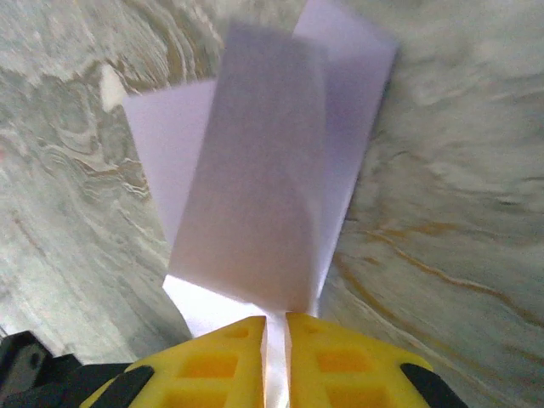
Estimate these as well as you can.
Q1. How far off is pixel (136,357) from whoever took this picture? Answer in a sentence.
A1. Measured from the camera, pixel (136,357) is 19.4 cm away.

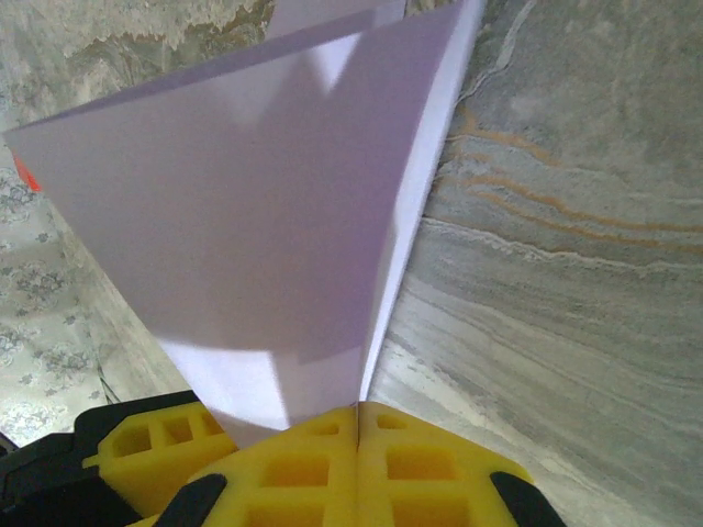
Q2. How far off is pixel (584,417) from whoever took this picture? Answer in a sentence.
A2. Measured from the camera, pixel (584,417) is 8.1 cm away.

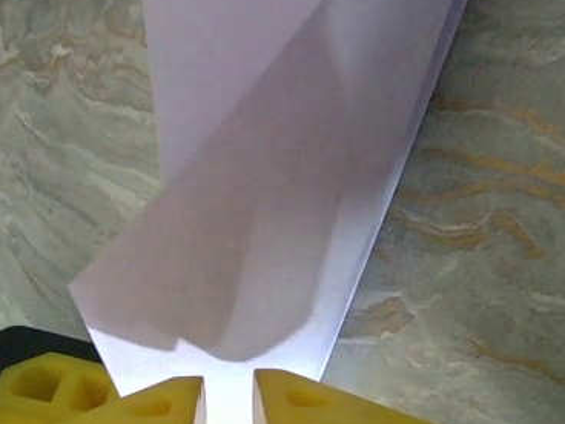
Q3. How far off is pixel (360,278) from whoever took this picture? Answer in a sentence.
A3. Measured from the camera, pixel (360,278) is 11.4 cm away.

